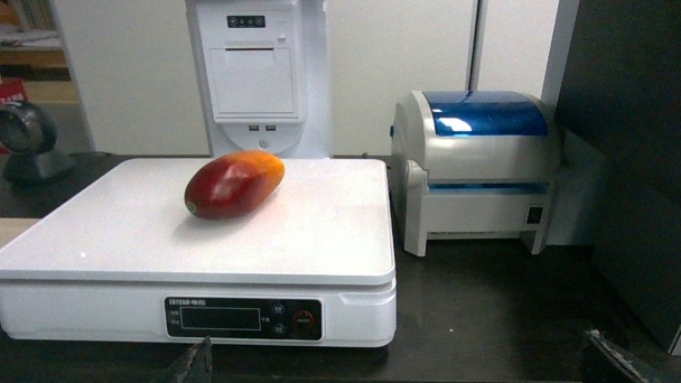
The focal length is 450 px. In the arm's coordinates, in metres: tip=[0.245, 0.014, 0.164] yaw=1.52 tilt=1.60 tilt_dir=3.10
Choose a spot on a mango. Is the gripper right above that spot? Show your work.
Mango: at (234, 183)
Spot straight below the gripper: below the picture
Offset right in the picture ≈ -0.120 m
Offset up in the picture ≈ 0.319 m
Picture right, in the arm's axes = (cos(yaw), sin(yaw)) = (cos(1.52), sin(1.52)) = (0.051, 0.999)
Picture up, in the arm's axes = (-sin(yaw), cos(yaw)) = (-0.999, 0.051)
Move = offset right · picture right + offset up · picture up = -0.120 · (0.051, 0.999) + 0.319 · (-0.999, 0.051) = (-0.325, -0.104) m
Goal = tip + move = (0.245, 0.014) + (-0.325, -0.104) = (-0.080, -0.090) m
Length of the move = √((-0.325)² + (-0.104)²) = 0.341 m
Lined up (within 0.02 m)? 0.341 ≥ 0.02, so no
